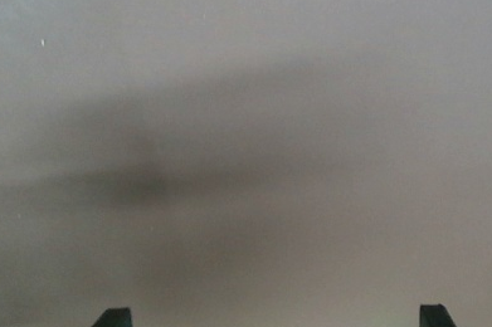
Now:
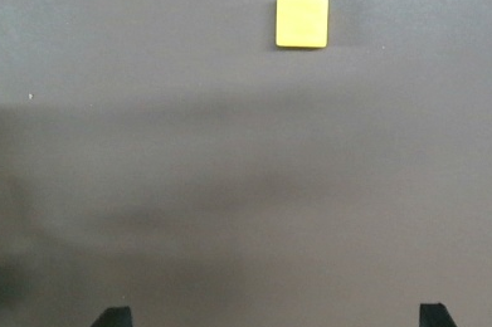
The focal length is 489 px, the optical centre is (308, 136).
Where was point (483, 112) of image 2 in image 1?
[480, 20]
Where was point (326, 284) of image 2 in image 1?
[341, 200]
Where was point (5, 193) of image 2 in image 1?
[30, 138]
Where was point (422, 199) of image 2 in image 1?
[426, 110]
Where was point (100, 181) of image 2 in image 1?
[118, 119]
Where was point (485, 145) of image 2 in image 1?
[483, 52]
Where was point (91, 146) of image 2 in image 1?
[106, 86]
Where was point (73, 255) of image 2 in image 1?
[101, 192]
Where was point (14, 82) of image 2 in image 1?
[26, 29]
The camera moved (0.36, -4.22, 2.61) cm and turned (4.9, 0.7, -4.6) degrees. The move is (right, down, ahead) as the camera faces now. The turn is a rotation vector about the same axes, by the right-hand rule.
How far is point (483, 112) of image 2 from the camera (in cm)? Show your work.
In image 1: (480, 20)
Lens distortion: small
Corrected for the turn = (480, 20) rotated by (-4.9, -0.7, 4.6) degrees = (478, 77)
Parallax in y = 77 - 112 = -35 px
Pixels from centre = 77 - 136 = -59 px
Depth = (focal length · move down - pixels from centre · move ahead) / parallax = (489 · (-4.22) - (-59) · 2.61) / (-35) = (-2063.58 - (-153.99)) / (-35) = -1909.59 / (-35) = 54.6 cm
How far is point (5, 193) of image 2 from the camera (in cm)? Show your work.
In image 1: (30, 138)
Lens distortion: small
Corrected for the turn = (30, 138) rotated by (-4.9, -0.7, 4.6) degrees = (21, 157)
Parallax in y = 157 - 193 = -36 px
Pixels from centre = 157 - 136 = 21 px
Depth = (focal length · move down - pixels from centre · move ahead) / parallax = (489 · (-4.22) - 21 · 2.61) / (-36) = (-2063.58 - 54.81) / (-36) = -2118.39 / (-36) = 58.8 cm
